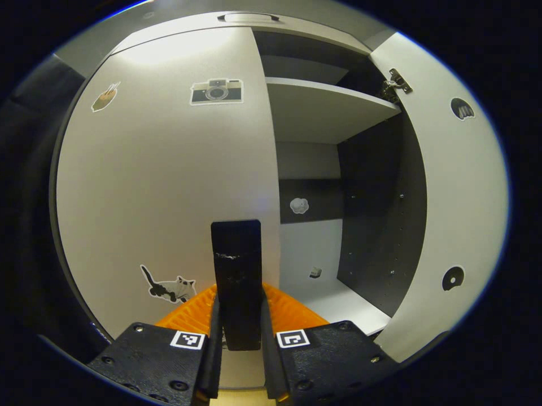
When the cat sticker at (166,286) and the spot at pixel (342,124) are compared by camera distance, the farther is the spot at pixel (342,124).
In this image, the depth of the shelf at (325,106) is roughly 9.9 inches.
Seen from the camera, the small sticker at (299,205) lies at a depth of 18.2 inches.
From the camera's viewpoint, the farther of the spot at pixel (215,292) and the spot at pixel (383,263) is the spot at pixel (383,263).
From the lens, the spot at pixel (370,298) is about 12.7 inches away.
